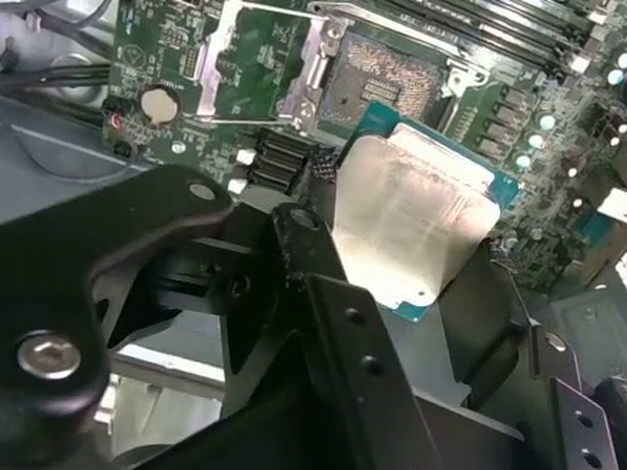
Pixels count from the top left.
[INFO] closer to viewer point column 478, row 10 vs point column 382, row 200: point column 382, row 200
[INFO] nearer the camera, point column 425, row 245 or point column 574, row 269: point column 425, row 245
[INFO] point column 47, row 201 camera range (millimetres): 297
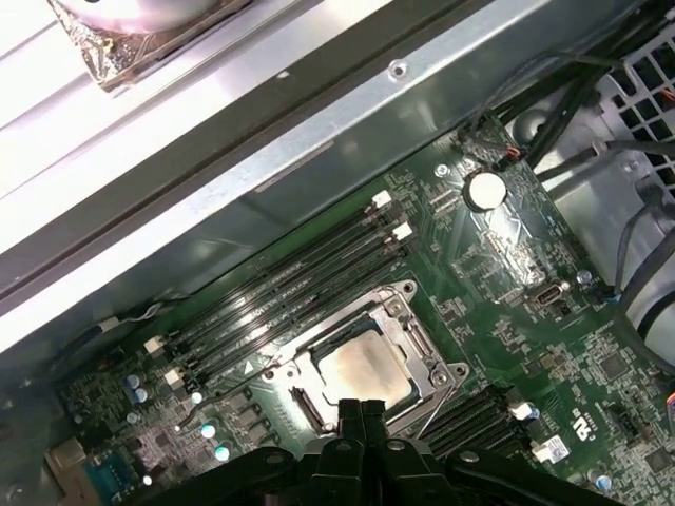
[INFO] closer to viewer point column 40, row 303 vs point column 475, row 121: point column 40, row 303
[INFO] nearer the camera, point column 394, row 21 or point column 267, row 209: point column 394, row 21
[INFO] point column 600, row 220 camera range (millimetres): 249
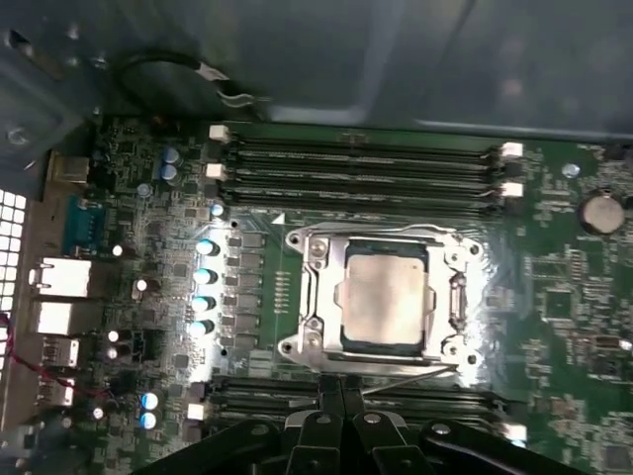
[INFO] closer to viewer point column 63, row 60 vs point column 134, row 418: point column 63, row 60
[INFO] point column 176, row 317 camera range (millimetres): 201
